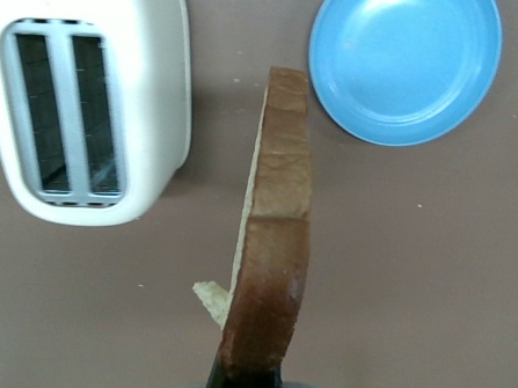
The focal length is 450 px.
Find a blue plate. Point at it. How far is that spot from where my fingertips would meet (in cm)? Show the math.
Where the fingertips would meet: pixel (249, 363), depth ~ 16.4 cm
Blue plate: pixel (406, 43), depth ~ 47.3 cm
Forward = object depth - fingertip depth = 47.3 - 16.4 = 30.9 cm
Right of the fingertips ~ 14.7 cm
Down from the fingertips ~ -22.1 cm
Straight-line distance = sqrt(forward**2 + right**2 + down**2) = sqrt(30.9**2 + 14.7**2 + (-22.1)**2) = 40.7 cm
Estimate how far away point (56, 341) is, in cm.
64.2
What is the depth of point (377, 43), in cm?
47.4
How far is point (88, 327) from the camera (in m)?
0.632
